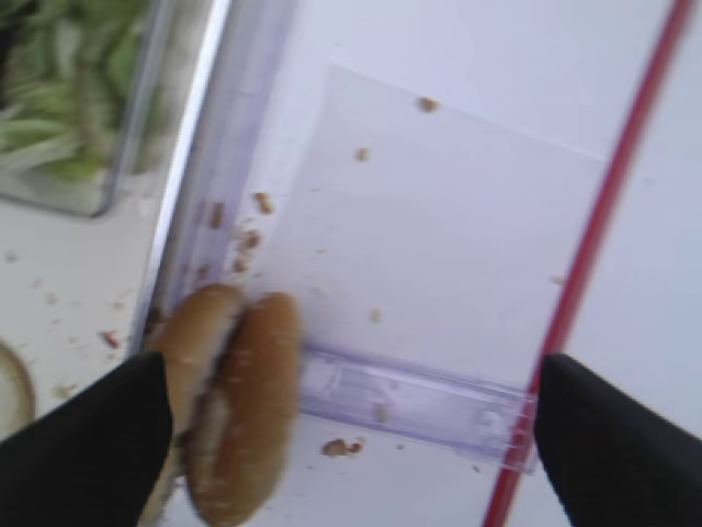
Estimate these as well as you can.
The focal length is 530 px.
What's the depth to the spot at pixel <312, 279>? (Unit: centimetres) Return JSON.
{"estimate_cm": 25}

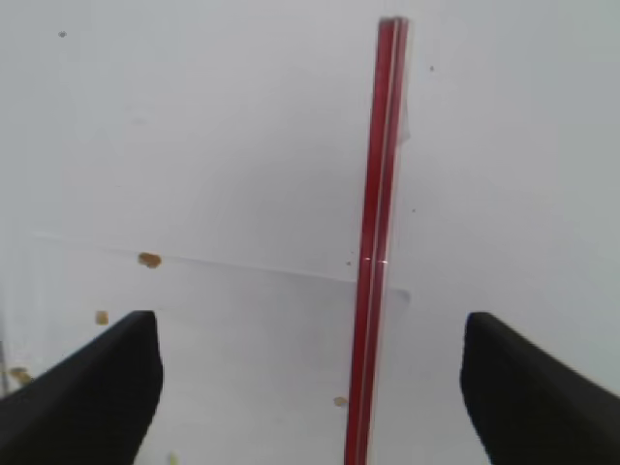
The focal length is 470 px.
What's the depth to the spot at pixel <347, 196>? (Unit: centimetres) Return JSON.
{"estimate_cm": 19}

